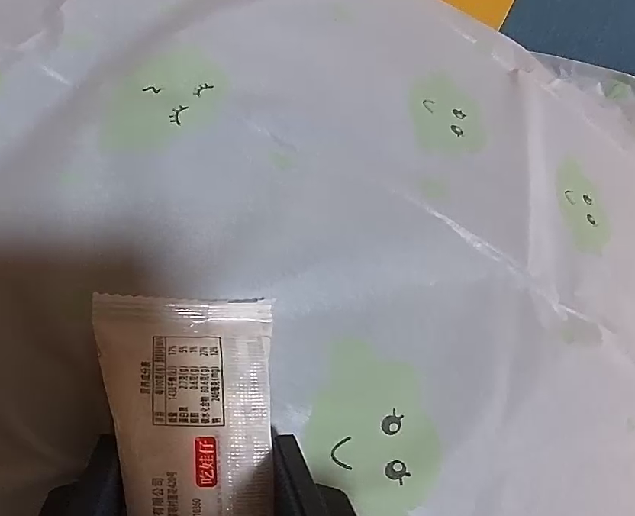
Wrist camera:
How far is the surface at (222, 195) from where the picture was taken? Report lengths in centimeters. 16 cm
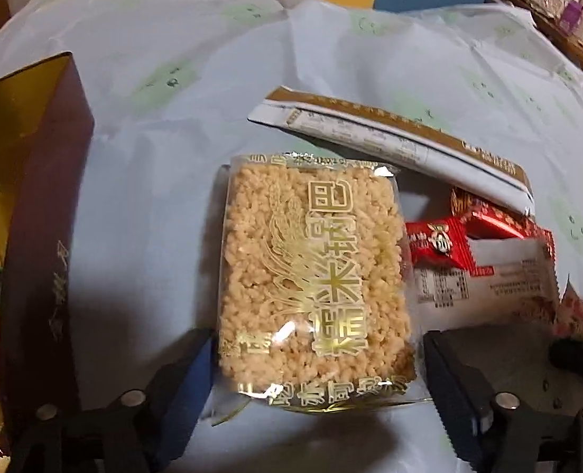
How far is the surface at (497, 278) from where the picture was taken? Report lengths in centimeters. 13 cm
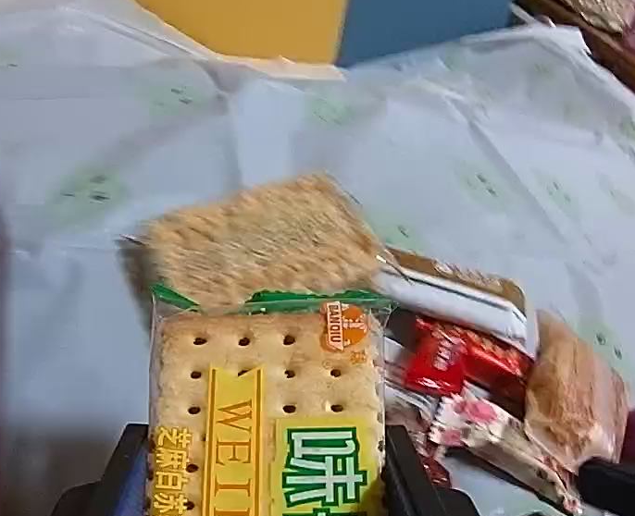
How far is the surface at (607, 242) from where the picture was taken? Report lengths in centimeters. 43 cm
